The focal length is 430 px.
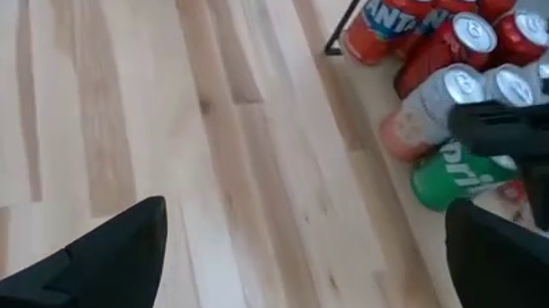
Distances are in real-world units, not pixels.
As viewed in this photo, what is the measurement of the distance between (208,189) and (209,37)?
213mm

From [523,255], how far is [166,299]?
388mm

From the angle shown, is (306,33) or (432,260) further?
(306,33)

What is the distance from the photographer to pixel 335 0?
0.671 meters

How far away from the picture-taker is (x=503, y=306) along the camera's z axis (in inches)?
3.27

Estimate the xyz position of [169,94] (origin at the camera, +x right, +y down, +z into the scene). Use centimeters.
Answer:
(-12.5, -7.1, 51.1)

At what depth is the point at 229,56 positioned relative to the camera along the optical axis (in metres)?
0.562

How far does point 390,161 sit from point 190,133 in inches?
9.41

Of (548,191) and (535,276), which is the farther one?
(548,191)

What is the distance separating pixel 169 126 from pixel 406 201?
11.34 inches

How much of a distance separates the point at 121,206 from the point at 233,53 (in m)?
0.248

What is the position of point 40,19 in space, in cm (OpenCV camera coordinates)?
(-27.9, -16.1, 50.1)

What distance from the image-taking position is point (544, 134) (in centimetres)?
26.8

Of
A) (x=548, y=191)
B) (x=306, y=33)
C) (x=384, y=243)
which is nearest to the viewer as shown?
(x=548, y=191)

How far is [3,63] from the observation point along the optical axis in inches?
18.29

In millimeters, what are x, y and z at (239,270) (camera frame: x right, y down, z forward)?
(-36, 121, 449)

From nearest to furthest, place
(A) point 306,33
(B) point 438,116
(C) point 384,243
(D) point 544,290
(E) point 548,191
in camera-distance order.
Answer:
(D) point 544,290 < (E) point 548,191 < (B) point 438,116 < (C) point 384,243 < (A) point 306,33

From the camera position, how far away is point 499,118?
0.907 ft

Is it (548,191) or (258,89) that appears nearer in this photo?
(548,191)

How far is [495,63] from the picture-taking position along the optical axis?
0.528 metres

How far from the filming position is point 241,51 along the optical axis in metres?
0.572

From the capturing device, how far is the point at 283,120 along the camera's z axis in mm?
546

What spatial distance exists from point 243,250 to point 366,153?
21.1 cm
